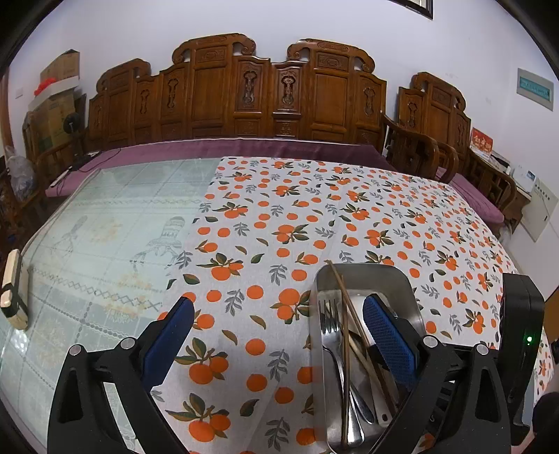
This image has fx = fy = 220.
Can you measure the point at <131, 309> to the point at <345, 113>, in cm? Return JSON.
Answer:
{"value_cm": 130.4}
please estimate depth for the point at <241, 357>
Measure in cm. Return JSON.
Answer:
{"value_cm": 20.6}
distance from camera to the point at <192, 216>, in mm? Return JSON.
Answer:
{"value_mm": 384}
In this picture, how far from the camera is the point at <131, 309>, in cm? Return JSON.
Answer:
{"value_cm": 23.4}
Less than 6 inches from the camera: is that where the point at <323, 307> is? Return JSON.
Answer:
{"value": false}
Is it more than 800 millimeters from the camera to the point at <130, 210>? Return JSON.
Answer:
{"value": false}
